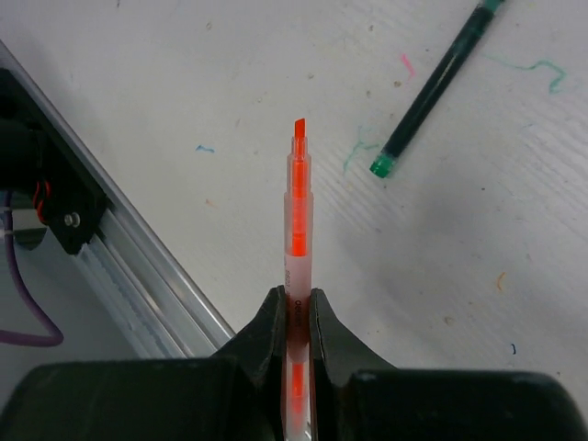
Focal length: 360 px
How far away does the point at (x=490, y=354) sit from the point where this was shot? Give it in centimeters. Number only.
17.5

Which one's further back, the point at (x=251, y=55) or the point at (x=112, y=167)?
point at (x=112, y=167)

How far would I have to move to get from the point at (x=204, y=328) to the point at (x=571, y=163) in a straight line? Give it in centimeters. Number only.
23.7

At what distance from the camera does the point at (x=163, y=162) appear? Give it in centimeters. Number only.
26.8

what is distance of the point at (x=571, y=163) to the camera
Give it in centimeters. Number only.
15.2

